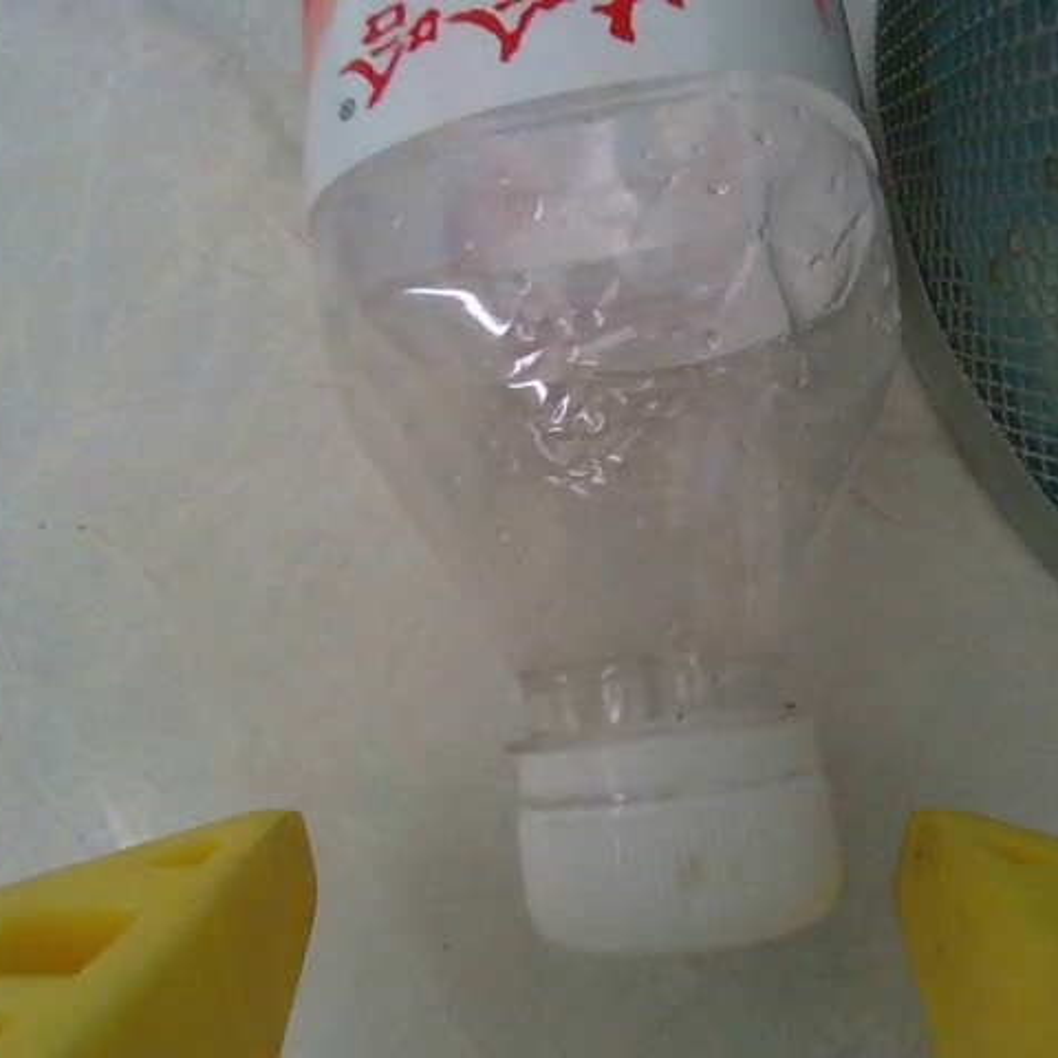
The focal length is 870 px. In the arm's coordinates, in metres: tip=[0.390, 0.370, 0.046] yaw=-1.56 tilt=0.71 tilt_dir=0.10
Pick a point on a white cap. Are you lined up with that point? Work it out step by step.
White cap: pixel (679, 856)
Going straight down, the gripper lands at: (605, 858)
Gap right in the image ~ 0.008 m
Gap up in the image ~ 0.002 m
Image right, in the arm's axes = (cos(yaw), sin(yaw)) = (cos(-1.56), sin(-1.56)) = (0.011, -1.000)
Image up, in the arm's axes = (-sin(yaw), cos(yaw)) = (1.000, 0.011)
Move = gap right * image right + gap up * image up = 0.008 * (0.011, -1.000) + 0.002 * (1.000, 0.011) = (0.002, -0.008) m
Goal = tip + move = (0.390, 0.370) + (0.002, -0.008) = (0.392, 0.362) m
Distance to move = sqrt(0.002**2 + (-0.008)**2) = 0.008 m
Lined up (within 0.02 m)? 0.008 < 0.02, so yes
